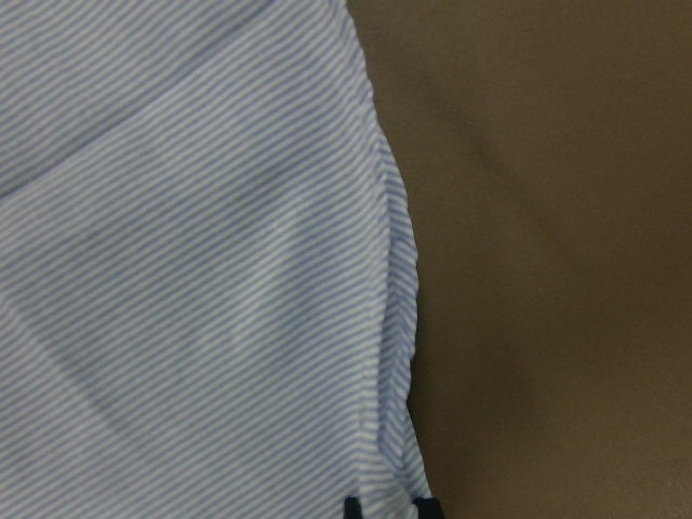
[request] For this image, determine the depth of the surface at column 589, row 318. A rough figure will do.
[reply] It's about 15 cm away.
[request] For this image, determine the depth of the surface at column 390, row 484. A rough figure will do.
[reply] It's about 14 cm away.
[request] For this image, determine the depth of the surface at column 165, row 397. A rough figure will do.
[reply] It's about 15 cm away.
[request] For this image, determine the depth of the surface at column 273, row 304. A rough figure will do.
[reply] It's about 15 cm away.
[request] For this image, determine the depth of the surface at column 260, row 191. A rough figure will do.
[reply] It's about 15 cm away.
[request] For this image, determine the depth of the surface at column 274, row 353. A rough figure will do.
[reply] It's about 15 cm away.
